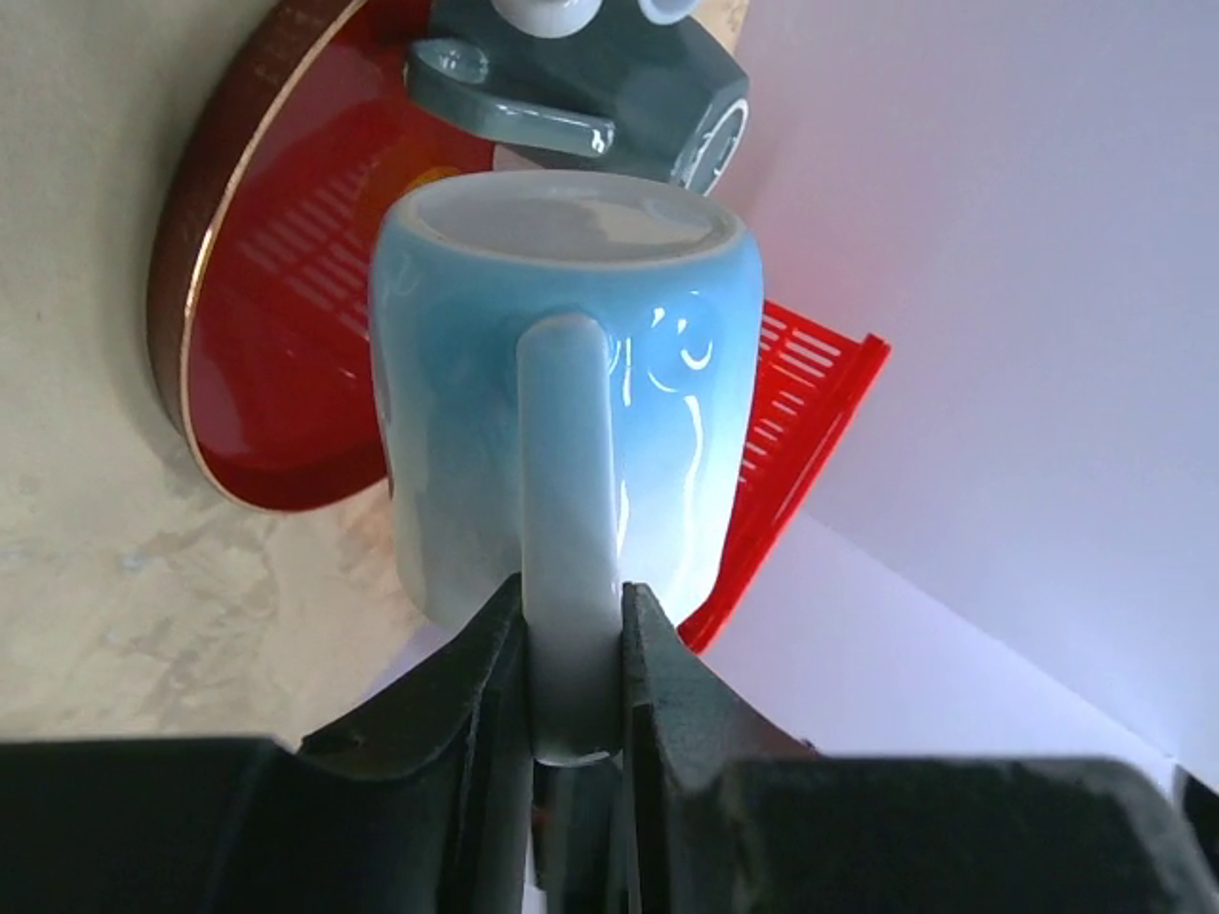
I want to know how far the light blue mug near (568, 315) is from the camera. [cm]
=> 12.2 cm
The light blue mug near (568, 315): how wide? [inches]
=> 2.9 in
